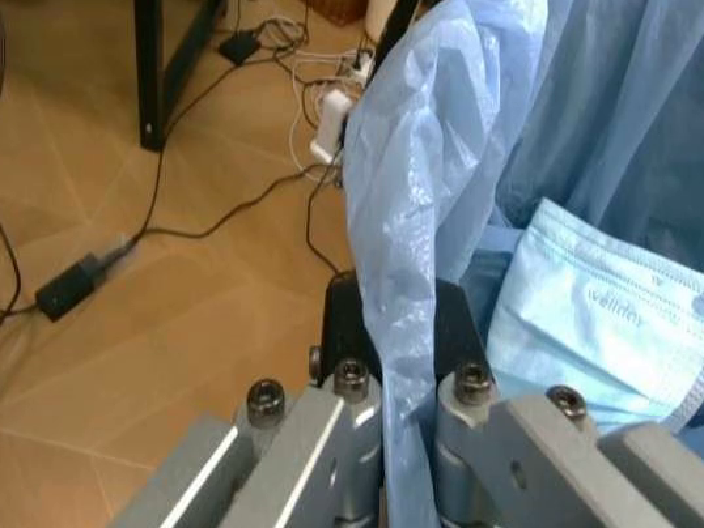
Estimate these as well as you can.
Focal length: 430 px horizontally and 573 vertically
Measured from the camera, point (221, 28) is 1.60 m away.
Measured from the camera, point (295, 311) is 1.02 m away.
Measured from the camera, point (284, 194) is 1.23 m away.
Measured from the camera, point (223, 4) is 1.61 m away.
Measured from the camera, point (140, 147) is 1.16 m away.
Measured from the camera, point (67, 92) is 1.19 m away.
